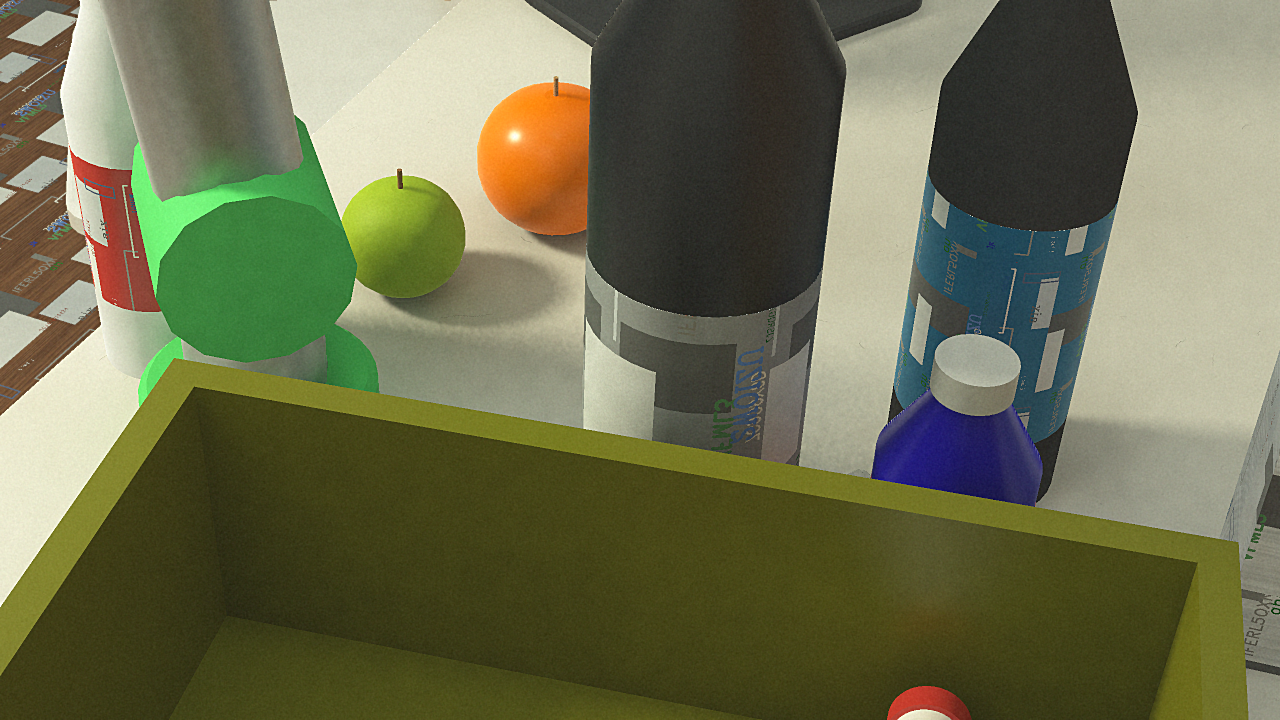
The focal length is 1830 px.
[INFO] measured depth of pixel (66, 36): 289.7 centimetres.
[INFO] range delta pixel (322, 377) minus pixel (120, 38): 12.2 centimetres.
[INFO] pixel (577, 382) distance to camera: 85.7 centimetres.
